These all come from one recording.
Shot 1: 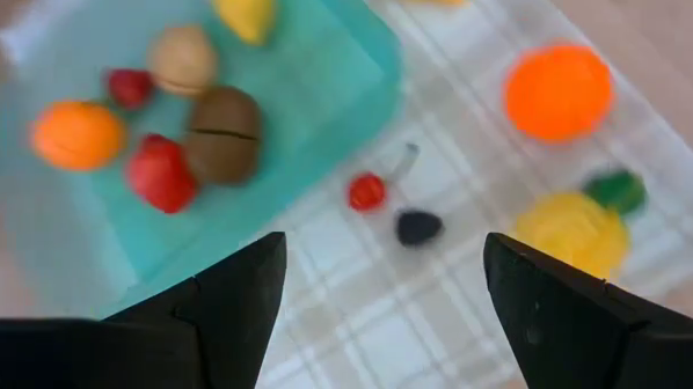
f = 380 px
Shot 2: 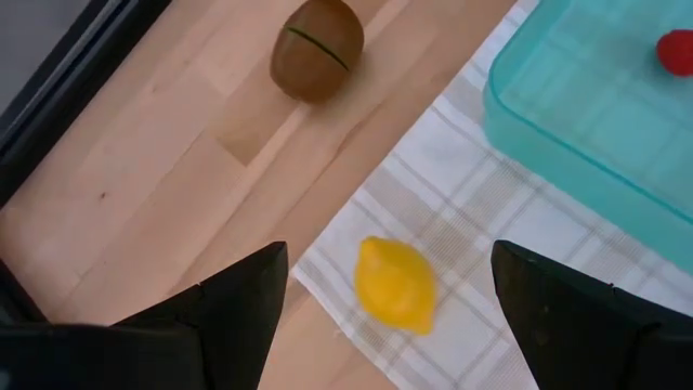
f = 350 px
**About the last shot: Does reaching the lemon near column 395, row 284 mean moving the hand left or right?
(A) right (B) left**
A

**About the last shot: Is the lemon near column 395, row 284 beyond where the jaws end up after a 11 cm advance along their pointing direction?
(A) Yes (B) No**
B

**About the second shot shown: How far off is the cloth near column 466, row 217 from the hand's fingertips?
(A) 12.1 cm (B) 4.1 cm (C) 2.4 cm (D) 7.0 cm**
A

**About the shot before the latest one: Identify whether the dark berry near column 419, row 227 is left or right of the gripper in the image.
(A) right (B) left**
A

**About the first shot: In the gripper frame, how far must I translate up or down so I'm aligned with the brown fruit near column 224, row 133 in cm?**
up 0.7 cm

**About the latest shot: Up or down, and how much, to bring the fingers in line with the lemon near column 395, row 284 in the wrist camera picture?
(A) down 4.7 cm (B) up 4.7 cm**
A

